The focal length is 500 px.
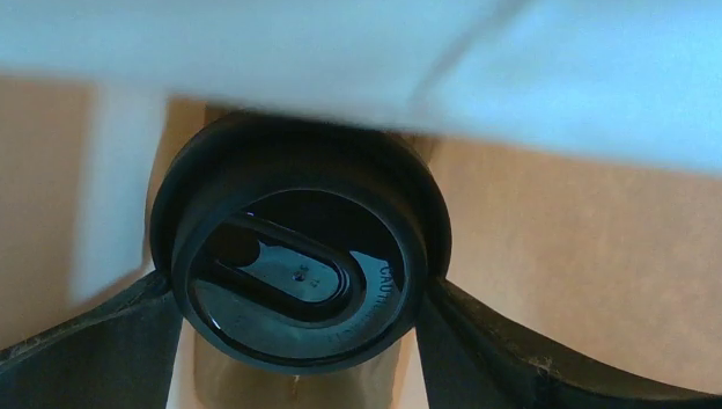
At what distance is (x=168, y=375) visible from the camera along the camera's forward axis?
0.412ft

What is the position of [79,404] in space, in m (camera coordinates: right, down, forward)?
(-0.045, 0.032, 0.075)

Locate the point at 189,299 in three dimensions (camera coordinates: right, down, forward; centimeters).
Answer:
(-4.3, 2.4, 12.2)

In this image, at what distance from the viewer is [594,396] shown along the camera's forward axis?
0.198 feet

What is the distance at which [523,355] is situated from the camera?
8.6 centimetres

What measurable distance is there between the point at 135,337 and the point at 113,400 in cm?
1.6

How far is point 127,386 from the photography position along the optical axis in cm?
9.7

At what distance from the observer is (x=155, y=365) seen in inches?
4.53

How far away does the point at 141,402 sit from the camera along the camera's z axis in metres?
0.10

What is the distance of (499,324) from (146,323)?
77 mm

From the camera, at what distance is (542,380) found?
2.89 inches

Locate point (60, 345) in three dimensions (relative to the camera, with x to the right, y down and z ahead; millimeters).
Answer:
(-52, 25, 81)

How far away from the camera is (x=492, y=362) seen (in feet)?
0.29

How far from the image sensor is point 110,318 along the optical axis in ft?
0.31

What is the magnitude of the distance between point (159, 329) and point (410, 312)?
0.06 metres
